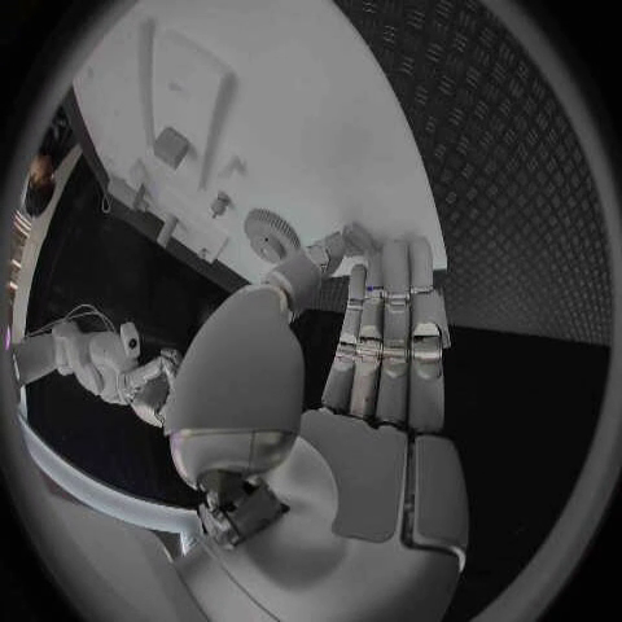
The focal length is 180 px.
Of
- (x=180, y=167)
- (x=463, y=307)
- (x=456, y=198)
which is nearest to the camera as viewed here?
(x=456, y=198)

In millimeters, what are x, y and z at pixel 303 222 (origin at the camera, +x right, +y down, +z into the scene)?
(-7, -59, 138)

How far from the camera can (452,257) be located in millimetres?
100

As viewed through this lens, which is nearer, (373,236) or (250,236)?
(373,236)

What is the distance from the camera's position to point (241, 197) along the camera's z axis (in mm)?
136

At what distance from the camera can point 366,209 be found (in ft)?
0.336

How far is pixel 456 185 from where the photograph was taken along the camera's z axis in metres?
0.063

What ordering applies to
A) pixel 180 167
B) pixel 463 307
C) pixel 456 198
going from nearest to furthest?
pixel 456 198 < pixel 180 167 < pixel 463 307

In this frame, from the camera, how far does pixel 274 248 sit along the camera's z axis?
0.501 ft

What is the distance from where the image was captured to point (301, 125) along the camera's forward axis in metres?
0.070

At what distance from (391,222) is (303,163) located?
0.062m

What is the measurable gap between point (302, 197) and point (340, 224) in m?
0.032

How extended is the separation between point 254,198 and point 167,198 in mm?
139

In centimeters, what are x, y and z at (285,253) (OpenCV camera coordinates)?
(-2.6, -4.4, 16.3)

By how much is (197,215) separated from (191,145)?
11.9 centimetres

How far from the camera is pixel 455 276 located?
11.2cm

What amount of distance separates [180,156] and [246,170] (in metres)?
0.049

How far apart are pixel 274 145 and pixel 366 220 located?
71mm

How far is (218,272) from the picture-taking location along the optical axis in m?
0.455

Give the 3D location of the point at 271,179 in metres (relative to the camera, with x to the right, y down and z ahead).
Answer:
(-0.029, -0.074, 0.109)

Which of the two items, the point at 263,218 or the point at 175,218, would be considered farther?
the point at 175,218

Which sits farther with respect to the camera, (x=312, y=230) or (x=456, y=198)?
(x=312, y=230)

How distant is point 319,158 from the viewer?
0.084m
